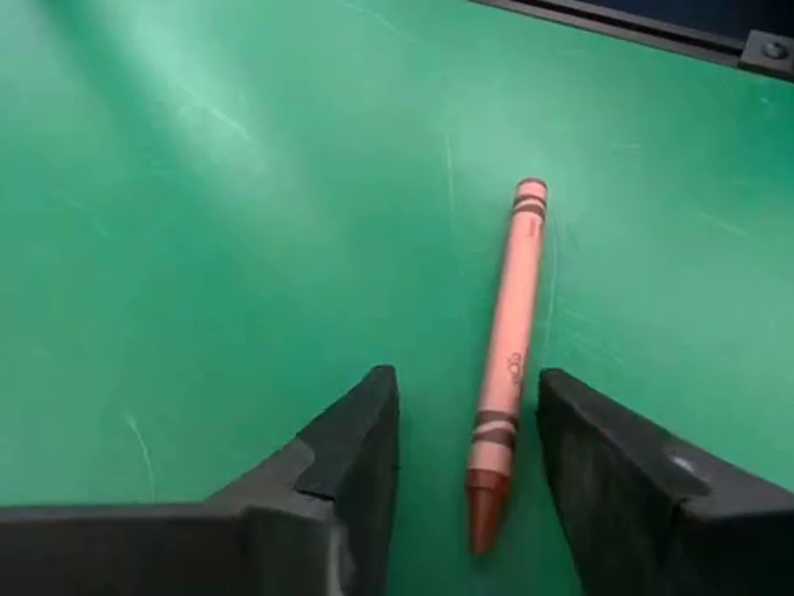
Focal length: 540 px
the brown-red crayon located at (516, 303) depth (from camera) ... 119 mm.
Up/down (gripper camera) from the gripper's centerline to the brown-red crayon located at (516, 303) ... Up.
TCP lateral offset to the brown-red crayon located at (516, 303) ... 11 mm right.
